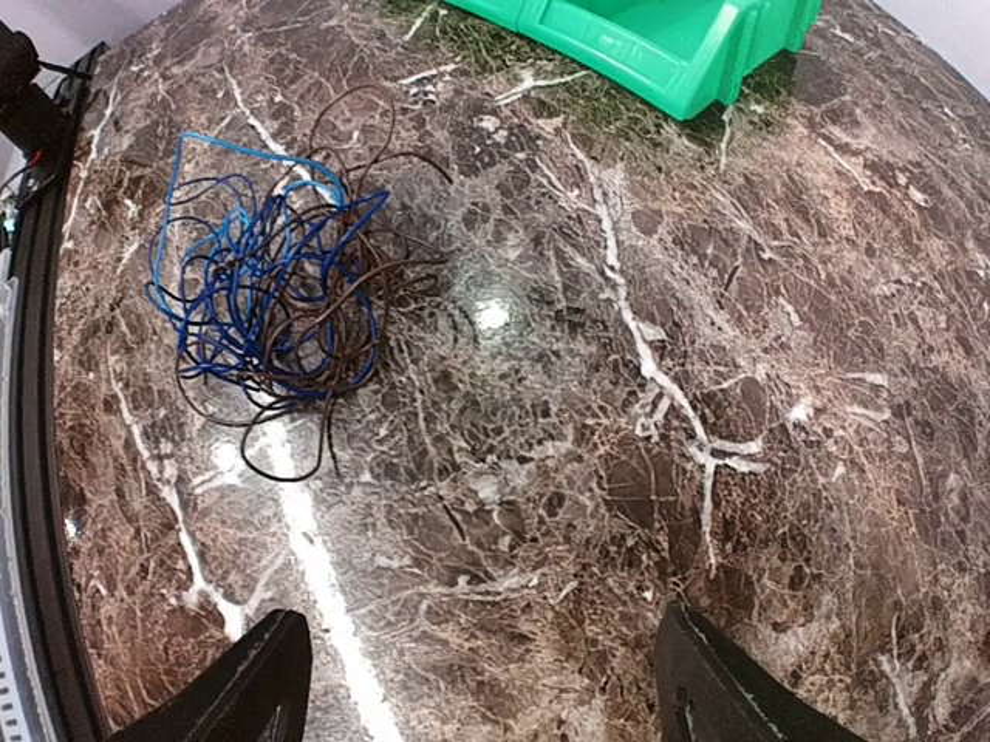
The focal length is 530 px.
Input: How far are the tips of the gripper jaws from the green three-part bin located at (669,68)?
Output: approximately 25.9 centimetres
